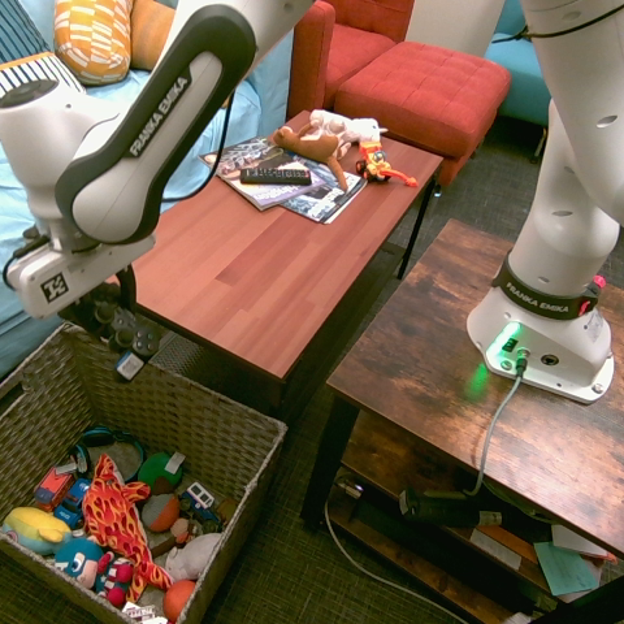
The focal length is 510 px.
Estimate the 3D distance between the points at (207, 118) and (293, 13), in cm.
12.0
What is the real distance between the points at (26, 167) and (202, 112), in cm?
22.1
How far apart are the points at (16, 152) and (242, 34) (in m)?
0.276
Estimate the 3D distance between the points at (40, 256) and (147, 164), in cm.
22.9
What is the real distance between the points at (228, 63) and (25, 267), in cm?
34.7
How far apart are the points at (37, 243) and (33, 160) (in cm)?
11.0
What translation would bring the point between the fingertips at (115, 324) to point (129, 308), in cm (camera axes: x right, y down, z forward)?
2.0, -2.4, 0.6
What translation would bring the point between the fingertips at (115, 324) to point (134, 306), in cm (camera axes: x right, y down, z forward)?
2.9, -2.7, 0.0
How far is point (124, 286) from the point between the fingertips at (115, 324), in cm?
6.8
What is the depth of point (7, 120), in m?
0.514
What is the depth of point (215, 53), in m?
0.428
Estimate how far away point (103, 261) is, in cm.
67.9
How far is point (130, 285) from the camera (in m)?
0.746
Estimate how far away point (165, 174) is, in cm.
48.1
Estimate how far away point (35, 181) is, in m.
0.553
